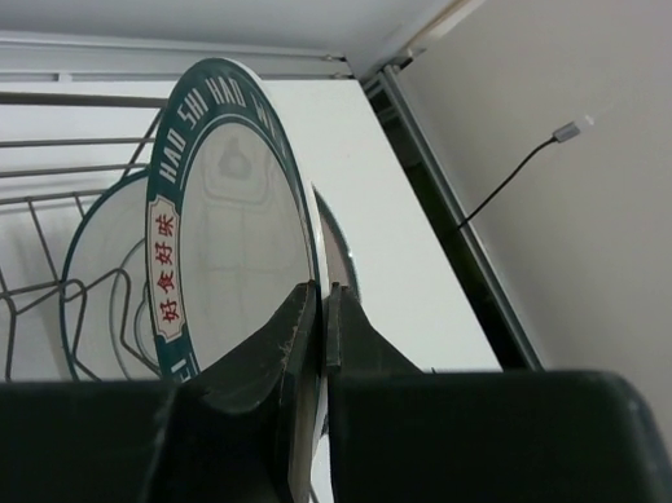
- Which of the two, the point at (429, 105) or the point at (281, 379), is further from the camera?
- the point at (429, 105)
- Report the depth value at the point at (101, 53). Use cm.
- 45.6 centimetres
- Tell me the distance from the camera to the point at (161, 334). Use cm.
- 23.2 centimetres
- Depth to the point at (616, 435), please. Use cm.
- 3.2 centimetres
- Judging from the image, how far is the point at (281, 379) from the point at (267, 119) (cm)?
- 11.0 centimetres
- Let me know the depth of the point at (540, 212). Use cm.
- 81.0 centimetres
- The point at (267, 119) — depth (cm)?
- 16.8 centimetres
